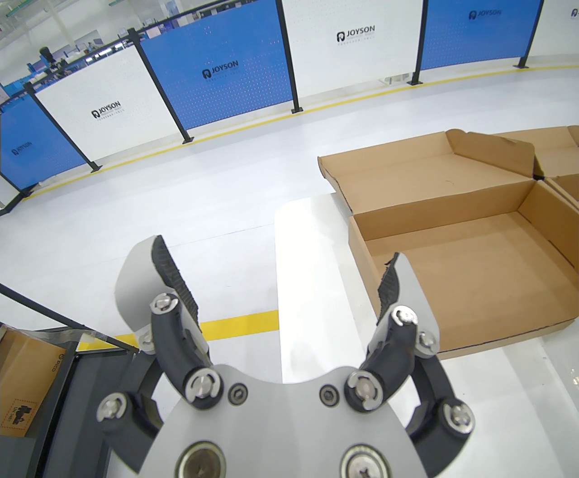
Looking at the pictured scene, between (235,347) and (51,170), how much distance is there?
403.1 cm

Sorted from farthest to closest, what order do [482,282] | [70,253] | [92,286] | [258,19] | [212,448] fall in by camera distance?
[258,19]
[70,253]
[92,286]
[482,282]
[212,448]

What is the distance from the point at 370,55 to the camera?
89.49 inches

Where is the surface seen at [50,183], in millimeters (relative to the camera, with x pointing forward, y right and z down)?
(3057, -3507, -913)

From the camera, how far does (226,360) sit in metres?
0.97

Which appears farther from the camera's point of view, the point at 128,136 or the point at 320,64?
the point at 128,136

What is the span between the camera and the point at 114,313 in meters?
1.26

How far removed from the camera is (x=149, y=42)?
2.13 meters

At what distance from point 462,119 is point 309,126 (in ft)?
4.66

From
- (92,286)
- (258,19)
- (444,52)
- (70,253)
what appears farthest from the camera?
(444,52)

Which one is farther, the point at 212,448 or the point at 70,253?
the point at 70,253

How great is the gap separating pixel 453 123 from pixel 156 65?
308.4 cm

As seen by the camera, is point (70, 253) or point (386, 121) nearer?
point (70, 253)

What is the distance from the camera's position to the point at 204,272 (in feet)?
4.39

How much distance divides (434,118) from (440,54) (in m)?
1.17

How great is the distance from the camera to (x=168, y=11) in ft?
7.05

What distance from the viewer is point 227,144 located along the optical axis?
8.306 feet

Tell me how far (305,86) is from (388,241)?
9.215 ft

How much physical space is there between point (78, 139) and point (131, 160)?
0.73m

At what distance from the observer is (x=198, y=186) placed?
79.56 inches

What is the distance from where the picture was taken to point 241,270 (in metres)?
1.29

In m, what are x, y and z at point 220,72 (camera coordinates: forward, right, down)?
(2.378, -0.680, -1.945)

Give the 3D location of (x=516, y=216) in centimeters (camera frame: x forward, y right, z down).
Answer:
(35.5, 42.0, -4.9)
